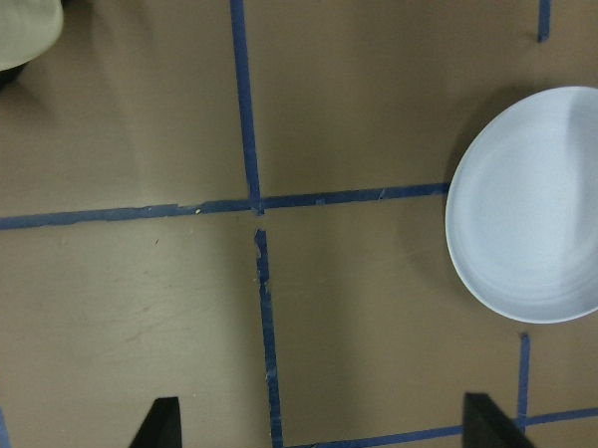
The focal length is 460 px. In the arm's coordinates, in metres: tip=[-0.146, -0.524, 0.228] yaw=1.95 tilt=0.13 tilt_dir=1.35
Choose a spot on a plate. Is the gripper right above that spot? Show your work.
Plate: pixel (521, 214)
Going straight down, the gripper lands at: (269, 258)
Offset right in the image: about 0.220 m
Offset up in the image: about 0.030 m
Image right, in the arm's axes = (cos(yaw), sin(yaw)) = (cos(1.95), sin(1.95)) = (-0.370, 0.929)
Image up, in the arm's axes = (-sin(yaw), cos(yaw)) = (-0.929, -0.370)
Move = offset right * image right + offset up * image up = 0.220 * (-0.370, 0.929) + 0.030 * (-0.929, -0.370) = (-0.109, 0.193) m
New position = tip + move = (-0.146, -0.524) + (-0.109, 0.193) = (-0.255, -0.331) m
Distance to move = sqrt((-0.109)^2 + 0.193^2) = 0.222 m
Lined up (within 0.02 m)? 0.222 >= 0.02, so no
